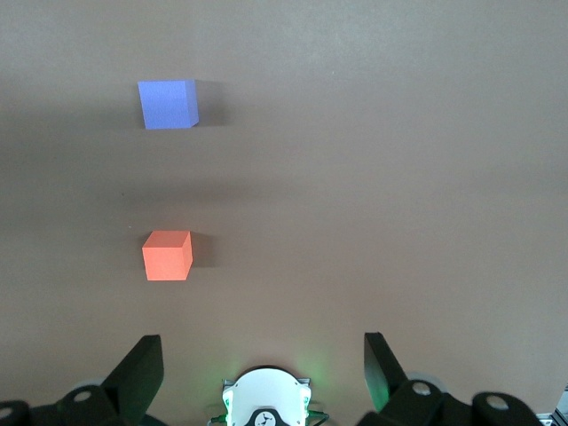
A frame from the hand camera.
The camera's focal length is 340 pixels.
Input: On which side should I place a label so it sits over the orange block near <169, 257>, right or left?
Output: Left.
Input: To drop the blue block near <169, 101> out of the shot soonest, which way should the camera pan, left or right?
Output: Right.
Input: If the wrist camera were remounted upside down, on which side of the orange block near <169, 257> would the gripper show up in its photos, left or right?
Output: Left.
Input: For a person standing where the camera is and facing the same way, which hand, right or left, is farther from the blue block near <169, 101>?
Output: Right.
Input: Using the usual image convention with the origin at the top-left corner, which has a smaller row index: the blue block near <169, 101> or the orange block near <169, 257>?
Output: The blue block.
